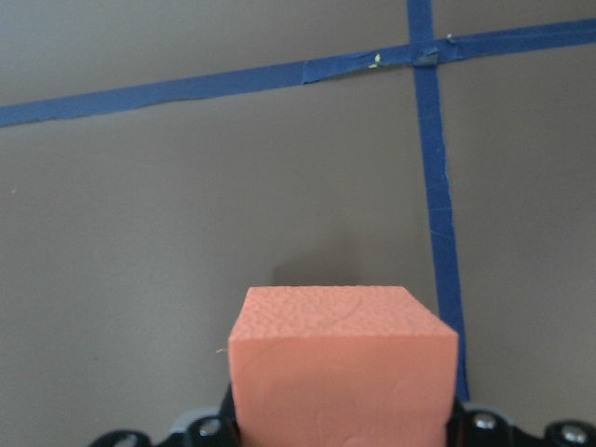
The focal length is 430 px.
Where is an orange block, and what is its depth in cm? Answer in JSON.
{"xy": [342, 365], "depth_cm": 11.1}
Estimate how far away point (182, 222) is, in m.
0.19
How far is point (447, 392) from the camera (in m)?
0.11
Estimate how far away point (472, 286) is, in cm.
18.3
